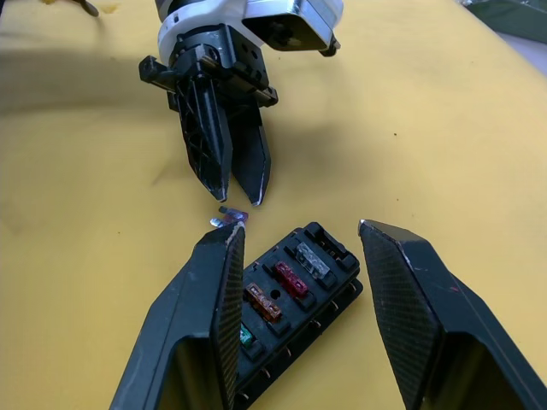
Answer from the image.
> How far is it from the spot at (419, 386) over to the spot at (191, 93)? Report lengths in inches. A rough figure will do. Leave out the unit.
7
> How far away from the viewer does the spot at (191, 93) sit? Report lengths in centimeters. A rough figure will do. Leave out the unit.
20
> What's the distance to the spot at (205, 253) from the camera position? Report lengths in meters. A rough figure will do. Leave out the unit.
0.08
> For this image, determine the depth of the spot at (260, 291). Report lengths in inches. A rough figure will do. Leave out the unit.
6
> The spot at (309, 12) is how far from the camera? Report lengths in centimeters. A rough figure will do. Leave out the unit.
19
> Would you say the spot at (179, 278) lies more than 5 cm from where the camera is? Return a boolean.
True
